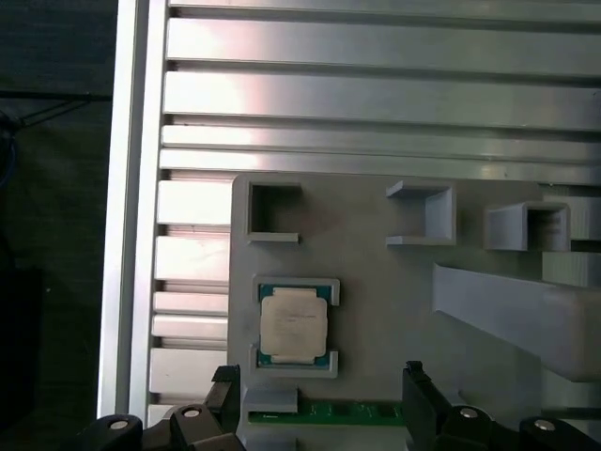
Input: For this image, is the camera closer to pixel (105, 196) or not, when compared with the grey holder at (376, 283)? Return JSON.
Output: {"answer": false}
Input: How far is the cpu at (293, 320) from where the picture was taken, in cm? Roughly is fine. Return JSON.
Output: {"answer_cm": 24}
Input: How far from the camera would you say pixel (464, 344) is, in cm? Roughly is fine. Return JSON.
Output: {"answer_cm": 26}
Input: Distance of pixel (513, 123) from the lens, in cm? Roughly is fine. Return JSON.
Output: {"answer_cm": 27}
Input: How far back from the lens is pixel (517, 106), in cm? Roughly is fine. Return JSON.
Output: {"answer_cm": 27}
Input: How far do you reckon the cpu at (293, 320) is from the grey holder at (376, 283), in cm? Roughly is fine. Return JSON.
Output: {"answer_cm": 6}
